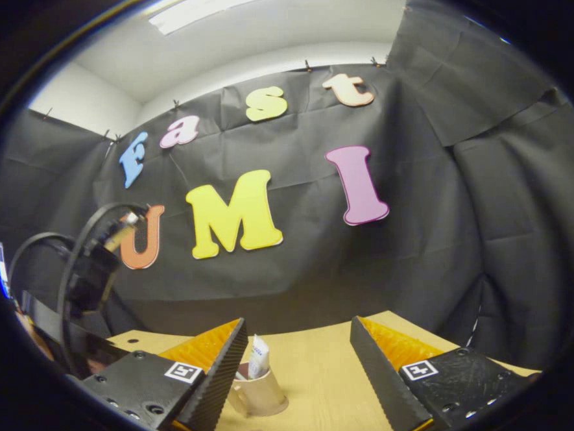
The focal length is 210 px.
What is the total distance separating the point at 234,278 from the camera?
667 millimetres

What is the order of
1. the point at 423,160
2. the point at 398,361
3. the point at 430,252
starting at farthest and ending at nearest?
1. the point at 423,160
2. the point at 430,252
3. the point at 398,361

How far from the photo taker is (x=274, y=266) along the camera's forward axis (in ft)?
2.199

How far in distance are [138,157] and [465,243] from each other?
5.612 ft

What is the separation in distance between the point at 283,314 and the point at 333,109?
3.228ft

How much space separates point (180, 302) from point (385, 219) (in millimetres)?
808

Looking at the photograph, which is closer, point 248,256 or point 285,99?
point 248,256

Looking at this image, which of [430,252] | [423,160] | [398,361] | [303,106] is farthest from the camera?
[303,106]

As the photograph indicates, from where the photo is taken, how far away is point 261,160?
82.3cm

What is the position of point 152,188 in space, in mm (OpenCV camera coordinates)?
(-683, -165, 882)

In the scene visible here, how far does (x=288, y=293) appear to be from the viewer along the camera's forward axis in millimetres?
637

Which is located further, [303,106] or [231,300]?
[303,106]

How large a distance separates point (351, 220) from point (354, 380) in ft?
1.717

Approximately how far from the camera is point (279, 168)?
78.9 cm

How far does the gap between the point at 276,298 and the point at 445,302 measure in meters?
0.610

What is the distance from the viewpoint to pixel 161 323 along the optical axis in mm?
626

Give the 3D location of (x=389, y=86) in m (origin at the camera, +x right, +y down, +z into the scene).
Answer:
(0.490, -0.749, 0.746)

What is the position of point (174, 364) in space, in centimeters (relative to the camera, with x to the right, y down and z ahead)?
(-5.5, 7.7, 6.1)

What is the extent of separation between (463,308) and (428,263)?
281 mm

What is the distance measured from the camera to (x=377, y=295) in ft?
1.996

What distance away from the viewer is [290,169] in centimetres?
77.7

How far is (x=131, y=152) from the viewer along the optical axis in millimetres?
1039

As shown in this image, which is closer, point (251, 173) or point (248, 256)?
point (248, 256)
